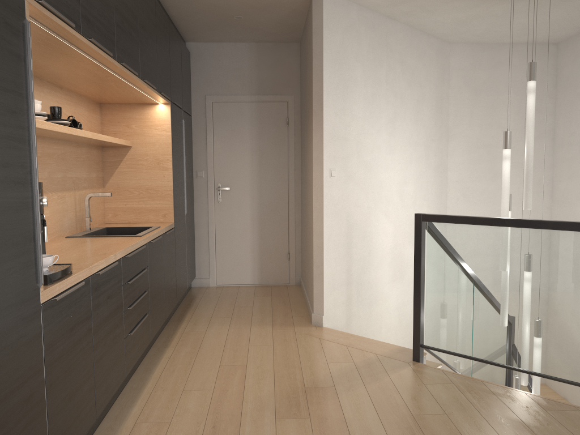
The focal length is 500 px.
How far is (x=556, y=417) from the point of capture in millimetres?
2602

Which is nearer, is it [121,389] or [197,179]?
[121,389]

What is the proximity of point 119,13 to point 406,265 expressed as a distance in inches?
140

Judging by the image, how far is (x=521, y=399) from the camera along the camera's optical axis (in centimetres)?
282

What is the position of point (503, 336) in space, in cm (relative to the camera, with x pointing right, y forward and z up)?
(127, 300, -71)

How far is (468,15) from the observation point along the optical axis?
458 centimetres

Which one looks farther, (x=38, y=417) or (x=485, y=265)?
(x=485, y=265)

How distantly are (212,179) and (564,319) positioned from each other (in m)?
3.82

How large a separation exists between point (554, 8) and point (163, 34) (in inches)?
134

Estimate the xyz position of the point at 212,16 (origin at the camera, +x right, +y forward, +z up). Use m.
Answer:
(-0.70, 4.57, 1.83)

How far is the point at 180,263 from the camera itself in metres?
4.69

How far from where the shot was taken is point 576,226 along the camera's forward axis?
268 centimetres

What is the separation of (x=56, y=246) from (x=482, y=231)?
2555 mm

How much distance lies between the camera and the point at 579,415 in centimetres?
262

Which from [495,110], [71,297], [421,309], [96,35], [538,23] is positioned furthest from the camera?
[495,110]

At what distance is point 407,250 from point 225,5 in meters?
2.90

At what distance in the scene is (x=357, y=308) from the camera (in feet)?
14.8

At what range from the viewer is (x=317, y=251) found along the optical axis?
416cm

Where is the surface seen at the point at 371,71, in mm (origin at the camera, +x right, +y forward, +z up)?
(724, 4477, 1305)

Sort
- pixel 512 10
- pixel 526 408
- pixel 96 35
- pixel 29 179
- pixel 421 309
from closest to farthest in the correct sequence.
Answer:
pixel 29 179 < pixel 96 35 < pixel 526 408 < pixel 421 309 < pixel 512 10

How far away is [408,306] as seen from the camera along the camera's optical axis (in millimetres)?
5198

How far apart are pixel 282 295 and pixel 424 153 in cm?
210

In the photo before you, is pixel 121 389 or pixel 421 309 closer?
pixel 121 389
